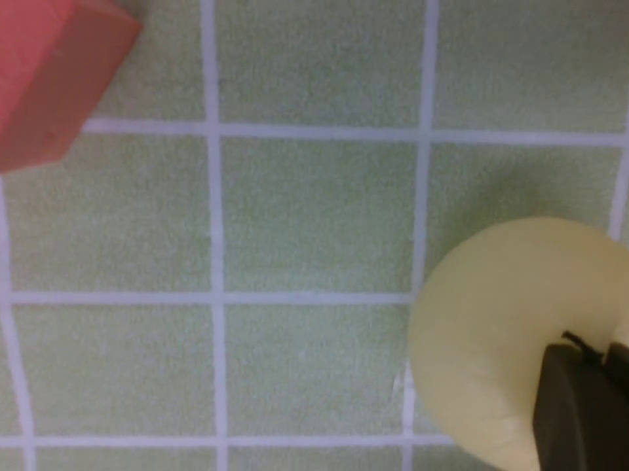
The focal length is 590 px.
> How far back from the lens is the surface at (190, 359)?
5.9 inches
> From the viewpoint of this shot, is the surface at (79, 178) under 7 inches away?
yes
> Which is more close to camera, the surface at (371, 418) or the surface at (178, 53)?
the surface at (178, 53)
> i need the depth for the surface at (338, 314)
5.8 inches
